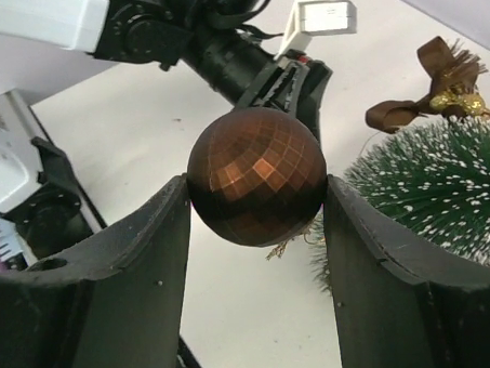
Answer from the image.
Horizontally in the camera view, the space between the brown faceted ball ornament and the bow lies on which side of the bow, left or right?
left
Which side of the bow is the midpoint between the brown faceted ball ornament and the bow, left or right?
left
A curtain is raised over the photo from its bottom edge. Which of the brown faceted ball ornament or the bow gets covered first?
the brown faceted ball ornament
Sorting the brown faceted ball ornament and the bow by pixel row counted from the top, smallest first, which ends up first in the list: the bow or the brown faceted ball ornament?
the bow
